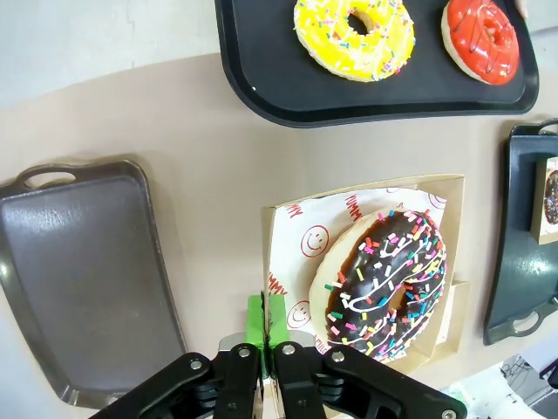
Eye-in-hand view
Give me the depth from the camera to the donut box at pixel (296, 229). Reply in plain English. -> From where the picture was taken, the donut box at pixel (296, 229) is about 14.5 centimeters away.
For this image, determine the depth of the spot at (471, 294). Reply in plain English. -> From the viewpoint of this photo, the spot at (471, 294) is 45.0 centimeters away.
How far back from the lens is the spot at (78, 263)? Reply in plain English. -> The range from the camera to the spot at (78, 263) is 36.1 centimeters.
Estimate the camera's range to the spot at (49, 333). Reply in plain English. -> Relative to the camera, the spot at (49, 333) sits at a depth of 38.4 centimeters.
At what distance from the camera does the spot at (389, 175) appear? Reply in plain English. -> Relative to the camera, the spot at (389, 175) sits at a depth of 38.1 centimeters.
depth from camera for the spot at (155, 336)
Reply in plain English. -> In camera coordinates, the spot at (155, 336) has a depth of 39.7 centimeters.
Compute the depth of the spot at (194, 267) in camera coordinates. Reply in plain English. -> The distance between the lens and the spot at (194, 267) is 38.4 centimeters.
